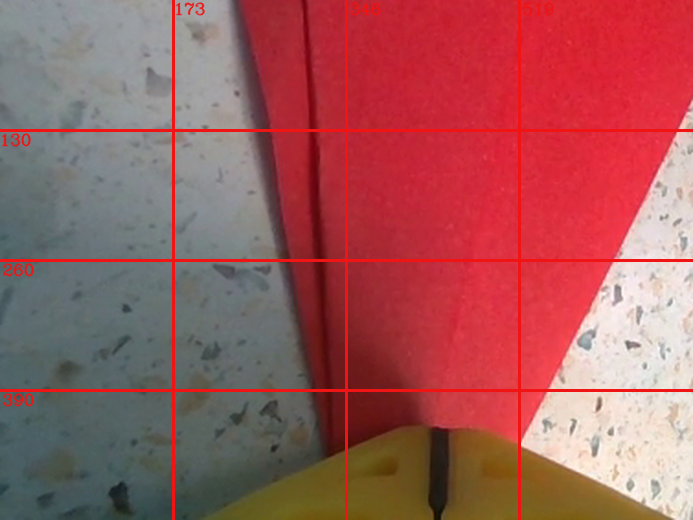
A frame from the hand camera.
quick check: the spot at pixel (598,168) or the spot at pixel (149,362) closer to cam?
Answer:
The spot at pixel (149,362)
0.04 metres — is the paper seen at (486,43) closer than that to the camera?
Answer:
No
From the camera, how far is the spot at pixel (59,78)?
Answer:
0.071 metres
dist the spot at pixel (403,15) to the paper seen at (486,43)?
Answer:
0.014 metres
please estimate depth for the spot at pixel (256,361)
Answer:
0.085 metres
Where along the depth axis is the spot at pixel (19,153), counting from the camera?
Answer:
0.070 metres
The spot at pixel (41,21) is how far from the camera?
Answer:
0.069 metres
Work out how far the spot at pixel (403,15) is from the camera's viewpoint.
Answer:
0.086 metres
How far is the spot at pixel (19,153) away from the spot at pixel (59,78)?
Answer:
0.008 metres
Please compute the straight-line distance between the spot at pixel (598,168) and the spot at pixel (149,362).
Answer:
0.071 metres
